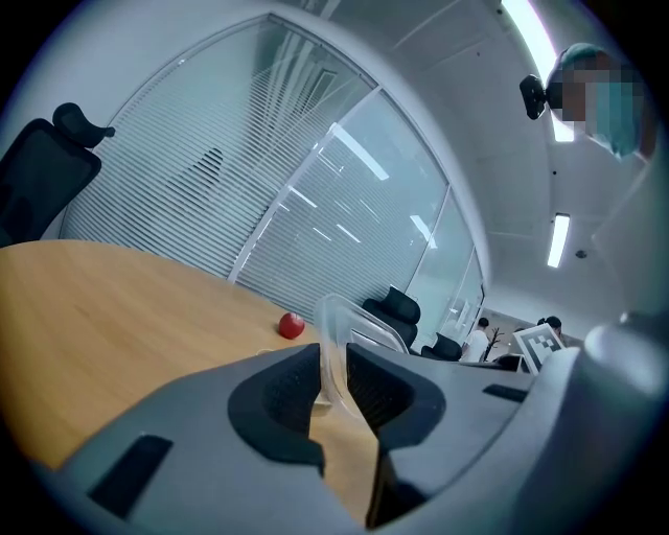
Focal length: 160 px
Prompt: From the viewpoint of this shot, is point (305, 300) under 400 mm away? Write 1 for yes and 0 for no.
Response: 0

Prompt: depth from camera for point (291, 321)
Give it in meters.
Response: About 0.471 m from the camera.

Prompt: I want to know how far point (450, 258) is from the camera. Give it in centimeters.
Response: Roughly 151.0 cm from the viewpoint.

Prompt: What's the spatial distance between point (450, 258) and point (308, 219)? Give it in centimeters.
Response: It's about 158.7 cm.

